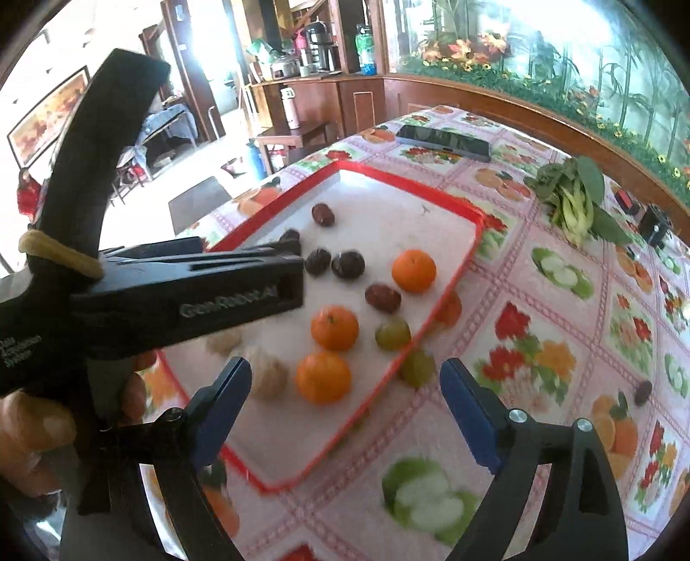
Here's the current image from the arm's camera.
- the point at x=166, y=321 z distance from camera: 0.06 meters
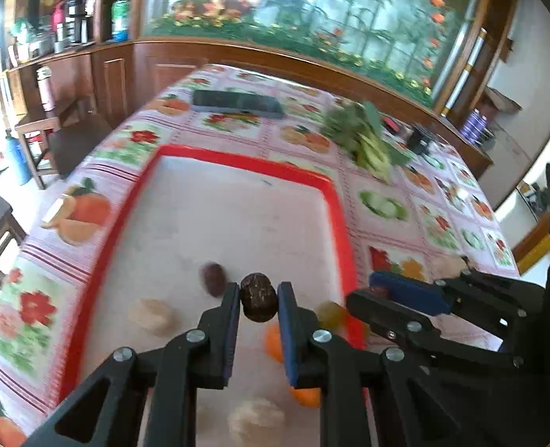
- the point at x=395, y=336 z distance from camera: 0.10 meters
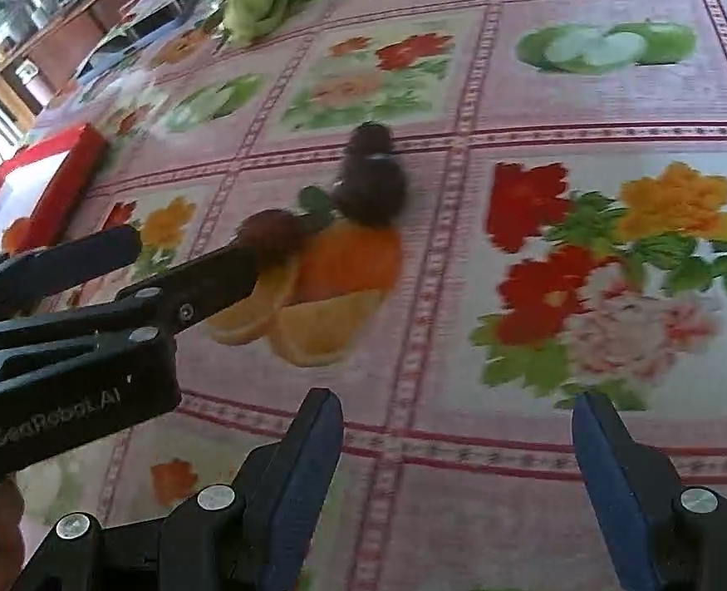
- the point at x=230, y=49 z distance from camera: 0.35 meters
